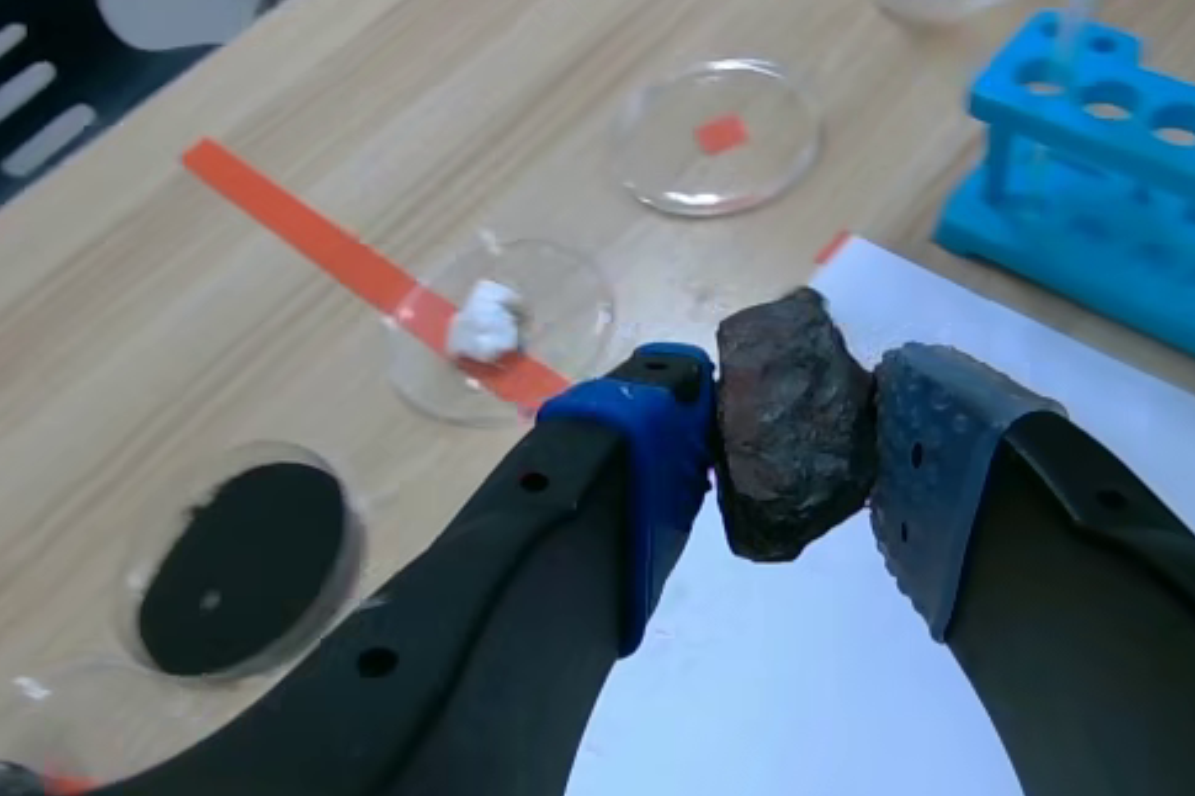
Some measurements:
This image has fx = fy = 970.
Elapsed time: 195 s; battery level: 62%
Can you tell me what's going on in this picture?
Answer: A gripper with two dark jaws holds a rough dark rock above a white sheet on a light wood table, with clear dishes and a blue rack around it.
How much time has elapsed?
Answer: 195 s
Say the depth of the item seen at (794, 422). Tell me briefly.
Answer: Its depth is about 0.133 metres.
How wide should I open the fingers to get around the item seen at (794, 422)? Tell me briefly.
Answer: About 0.023 metres.
Please estimate the real-world length of the item seen at (794, 422), taking its longest visible dimension. Tell me briefly.
Answer: Best guess, 0.040 metres.
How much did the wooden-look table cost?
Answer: I can't tell from the photo.
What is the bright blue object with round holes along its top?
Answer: A test tube rack
